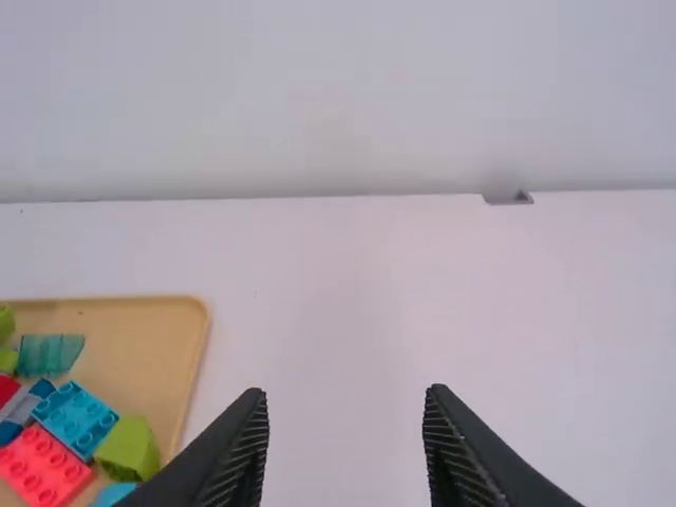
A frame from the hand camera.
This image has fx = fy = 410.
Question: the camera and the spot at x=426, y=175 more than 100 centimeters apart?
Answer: no

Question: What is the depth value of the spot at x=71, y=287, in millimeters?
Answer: 415 millimeters

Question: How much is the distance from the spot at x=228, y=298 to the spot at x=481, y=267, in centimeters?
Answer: 26.6 centimeters

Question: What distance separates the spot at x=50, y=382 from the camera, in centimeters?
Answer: 30.8 centimeters

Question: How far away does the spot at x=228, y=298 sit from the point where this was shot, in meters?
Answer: 0.406 meters

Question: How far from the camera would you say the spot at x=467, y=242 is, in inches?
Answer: 18.9 inches

